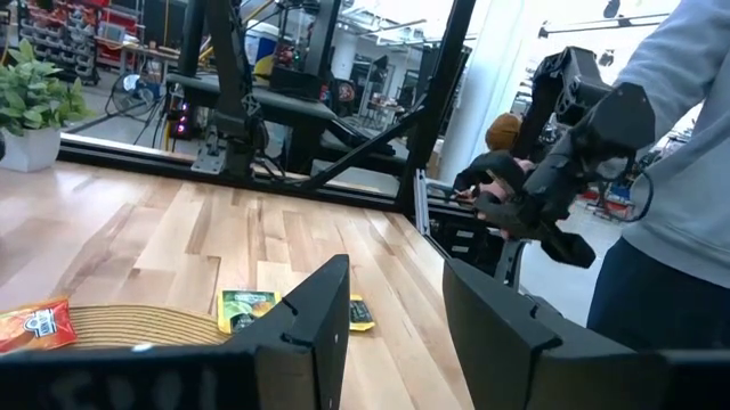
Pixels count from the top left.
**Question:** distance from camera to the point at (340, 173)? Give it in centimetres. Digits only.
**Answer:** 82.1

**Question:** Relative to the camera, is the point at (460, 21) nearer than the point at (308, 153)? Reply YES or NO.
**Answer:** YES

**Question:** Would you say the point at (289, 297) or the point at (424, 108) is farther from the camera?
**Answer:** point at (424, 108)

**Question:** Determine the distance from the point at (175, 252) to the point at (340, 173). Give it in centimetres. Digits only.
**Answer:** 42.3

**Question:** Can you tell how far the point at (175, 252) is from the camera? Give it in centimetres. Digits only.
**Answer:** 46.3

**Question:** From where this photo was taken, how far away is the point at (398, 327)? Give it in centimetres. Digits only.
**Answer:** 44.0

**Question:** Please compute the straight-line distance between the point at (289, 297) and the point at (398, 327). Give it in centimetres. Digits only.
**Answer:** 38.8

**Question:** Estimate the real-world distance between the point at (460, 21) and the point at (308, 153). Give it in centimetres. Digits only.
**Answer:** 58.9

